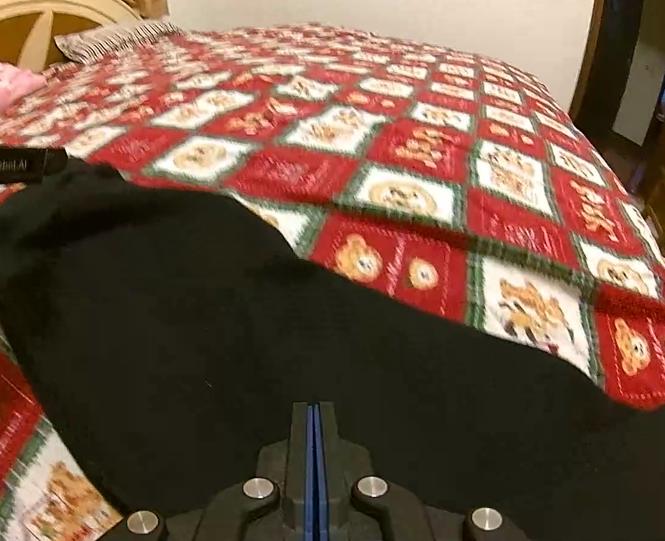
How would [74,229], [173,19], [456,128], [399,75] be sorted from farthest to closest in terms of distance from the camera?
[173,19]
[399,75]
[456,128]
[74,229]

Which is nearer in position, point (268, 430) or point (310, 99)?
point (268, 430)

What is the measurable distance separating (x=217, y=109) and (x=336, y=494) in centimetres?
47.3

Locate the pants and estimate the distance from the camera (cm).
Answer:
(242, 323), 16.1 cm

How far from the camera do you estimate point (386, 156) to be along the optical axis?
0.339 meters

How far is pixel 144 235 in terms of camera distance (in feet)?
0.667

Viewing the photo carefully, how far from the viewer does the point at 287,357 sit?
15.1 cm

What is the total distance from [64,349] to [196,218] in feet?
0.348

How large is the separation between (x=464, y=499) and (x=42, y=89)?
130.2 cm

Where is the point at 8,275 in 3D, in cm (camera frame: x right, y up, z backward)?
(-21.7, 0.5, -17.9)

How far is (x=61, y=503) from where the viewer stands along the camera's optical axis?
0.357 feet

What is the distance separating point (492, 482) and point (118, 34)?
1.919 metres

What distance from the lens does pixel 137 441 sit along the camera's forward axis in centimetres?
12.6

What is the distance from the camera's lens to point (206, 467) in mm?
121

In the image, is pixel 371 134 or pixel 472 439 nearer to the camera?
pixel 472 439

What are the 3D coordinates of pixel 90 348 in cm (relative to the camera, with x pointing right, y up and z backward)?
(-12.1, -3.6, -15.3)

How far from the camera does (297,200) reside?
0.891 ft

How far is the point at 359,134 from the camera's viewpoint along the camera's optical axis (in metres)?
0.375
